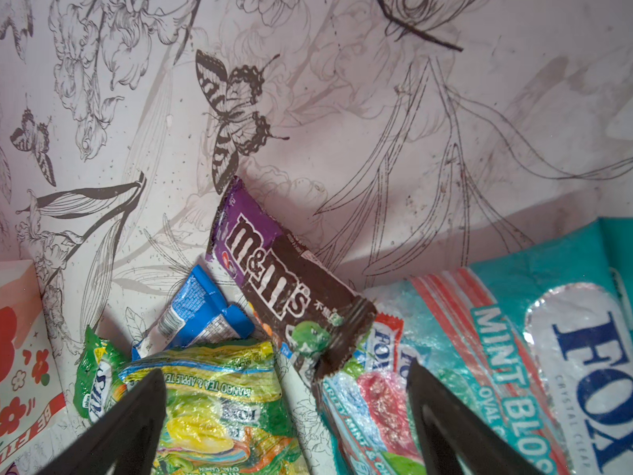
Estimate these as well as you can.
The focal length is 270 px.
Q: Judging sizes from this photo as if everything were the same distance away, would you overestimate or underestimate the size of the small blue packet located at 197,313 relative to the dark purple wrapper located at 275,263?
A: underestimate
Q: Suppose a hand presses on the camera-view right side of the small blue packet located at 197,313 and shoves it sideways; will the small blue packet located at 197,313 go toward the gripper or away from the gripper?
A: away from the gripper
